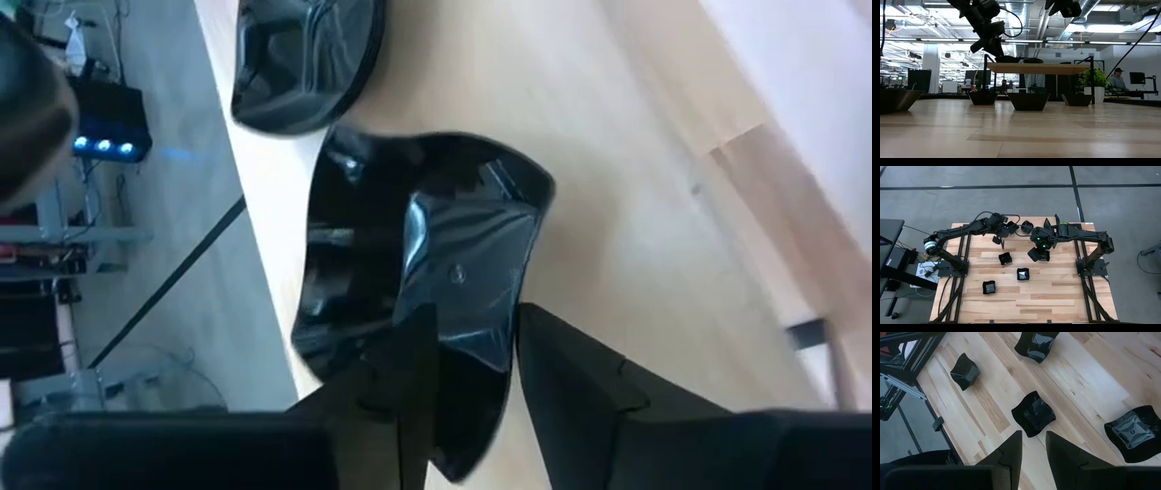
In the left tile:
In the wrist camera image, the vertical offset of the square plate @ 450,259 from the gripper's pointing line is 1.6 cm up.
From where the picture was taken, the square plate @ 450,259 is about 10.8 cm away.
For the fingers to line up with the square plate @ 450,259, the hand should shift 0.7 cm left.
